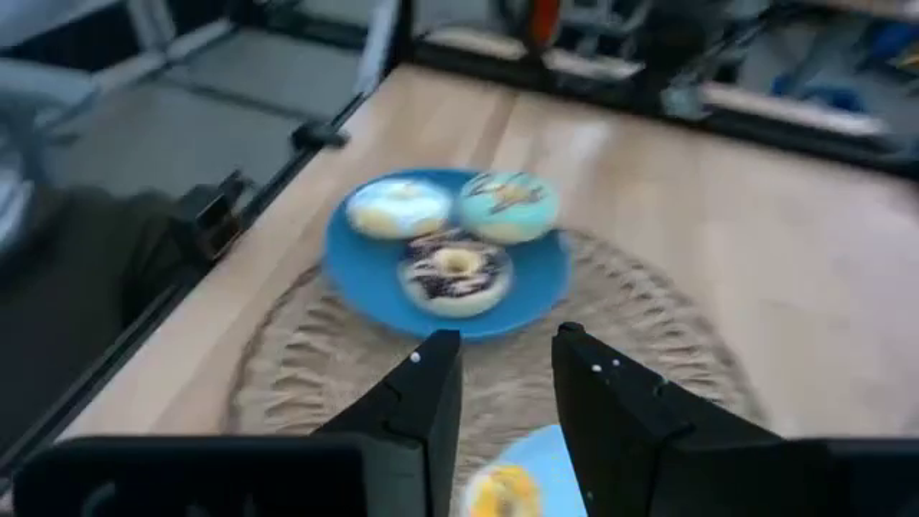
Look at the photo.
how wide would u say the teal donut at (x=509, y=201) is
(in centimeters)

8.0 cm

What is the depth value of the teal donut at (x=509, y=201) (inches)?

14.6 in

